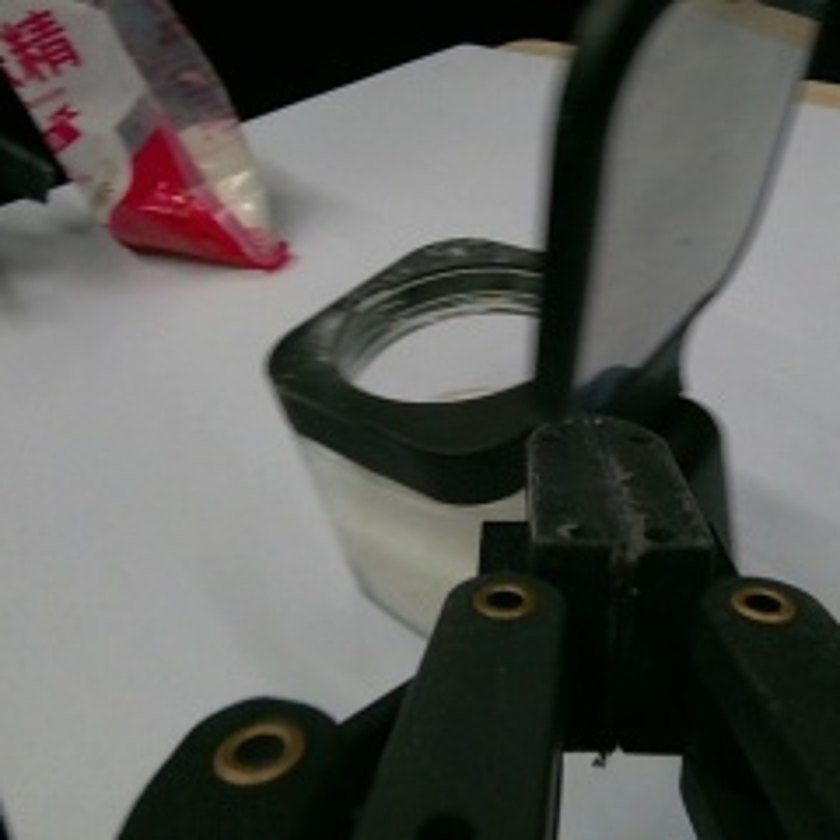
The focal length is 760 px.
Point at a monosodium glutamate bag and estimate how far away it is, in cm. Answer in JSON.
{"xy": [110, 71], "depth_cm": 35.6}
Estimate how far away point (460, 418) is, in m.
0.145
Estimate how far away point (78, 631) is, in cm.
22.6
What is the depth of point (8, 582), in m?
0.246
